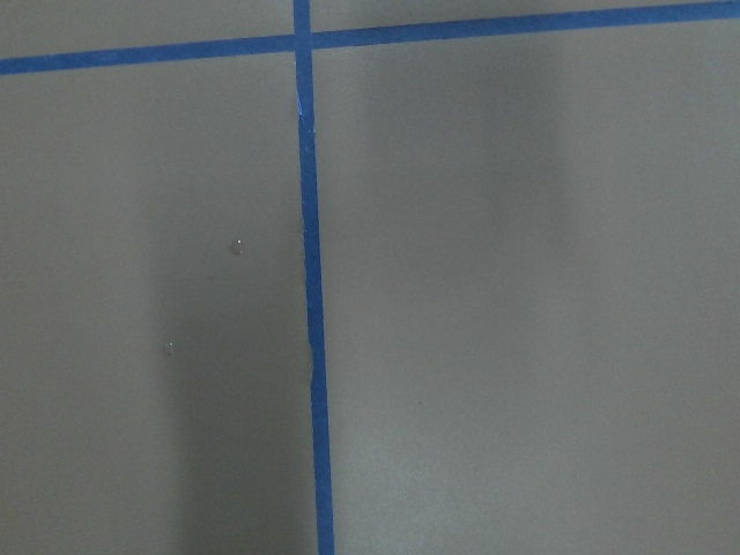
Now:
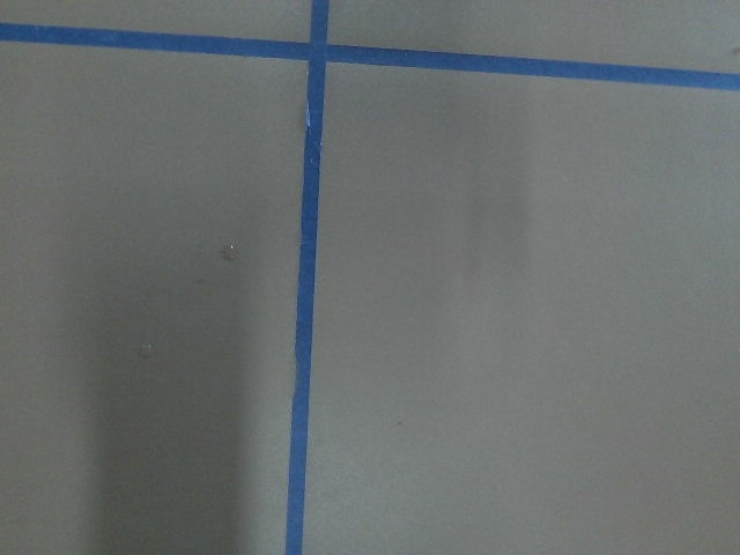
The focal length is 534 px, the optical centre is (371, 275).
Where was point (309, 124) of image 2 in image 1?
[301, 113]
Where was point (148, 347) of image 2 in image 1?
[171, 344]
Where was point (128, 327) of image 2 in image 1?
[151, 327]
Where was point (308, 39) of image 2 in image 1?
[291, 31]
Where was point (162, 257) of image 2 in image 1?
[175, 258]
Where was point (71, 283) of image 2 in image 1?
[96, 290]
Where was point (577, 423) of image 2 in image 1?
[608, 392]
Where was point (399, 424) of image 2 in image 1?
[418, 404]
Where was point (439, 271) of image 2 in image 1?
[445, 245]
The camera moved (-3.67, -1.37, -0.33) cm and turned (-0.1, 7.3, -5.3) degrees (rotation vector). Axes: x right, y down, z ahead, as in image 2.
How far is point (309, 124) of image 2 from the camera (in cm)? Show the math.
Same point in image 1: (301, 113)
Lens distortion: small
With the camera's turn undone = (301, 113) rotated by (0.1, -7.3, 5.3) degrees = (246, 99)
Parallax in x = 246 - 309 = -63 px
Pixels from centre = 246 - 371 = -125 px
Depth = (focal length × move right - pixels from centre × move ahead) / parallax = (534 × (-3.67) - (-125) × (-0.33)) / (-63) = (-1959.78 - 41.25) / (-63) = -2001.03 / (-63) = 31.8 cm
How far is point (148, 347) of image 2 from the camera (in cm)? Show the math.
Same point in image 1: (171, 344)
Lens distortion: small
With the camera's turn undone = (171, 344) rotated by (0.1, -7.3, 5.3) degrees = (83, 324)
Parallax in x = 83 - 148 = -65 px
Pixels from centre = 83 - 371 = -288 px
Depth = (focal length × move right - pixels from centre × move ahead) / parallax = (534 × (-3.67) - (-288) × (-0.33)) / (-65) = (-1959.78 - 95.04) / (-65) = -2054.82 / (-65) = 31.6 cm
